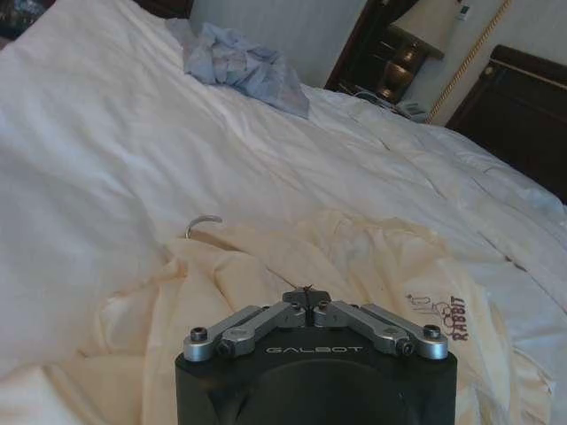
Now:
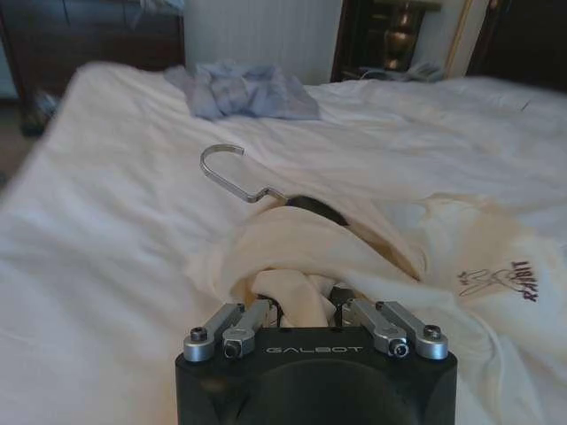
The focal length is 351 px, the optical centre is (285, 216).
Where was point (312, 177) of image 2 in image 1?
[286, 169]
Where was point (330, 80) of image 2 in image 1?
[325, 86]
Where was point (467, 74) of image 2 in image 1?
[447, 126]
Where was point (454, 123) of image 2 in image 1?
[425, 164]
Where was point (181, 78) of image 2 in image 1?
[182, 29]
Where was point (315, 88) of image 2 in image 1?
[310, 89]
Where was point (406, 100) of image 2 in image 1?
[389, 129]
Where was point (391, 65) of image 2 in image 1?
[384, 93]
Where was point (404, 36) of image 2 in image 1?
[403, 71]
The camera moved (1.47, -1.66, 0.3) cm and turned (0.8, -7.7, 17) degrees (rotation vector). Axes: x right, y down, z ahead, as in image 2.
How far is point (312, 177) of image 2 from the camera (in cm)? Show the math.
Same point in image 1: (286, 169)
Lens distortion: small
Corrected for the turn = (286, 169) rotated by (-0.8, 7.7, -17) degrees = (320, 168)
Shift in y = 168 - 177 = -9 px, too small to triangulate
Depth ≈ 66.5 cm
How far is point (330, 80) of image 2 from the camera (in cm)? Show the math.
Same point in image 1: (325, 86)
Lens distortion: small
Corrected for the turn = (325, 86) rotated by (-0.8, 7.7, -17) degrees = (333, 76)
Shift in y = 76 - 80 = -4 px, too small to triangulate
Depth ≈ 367.0 cm
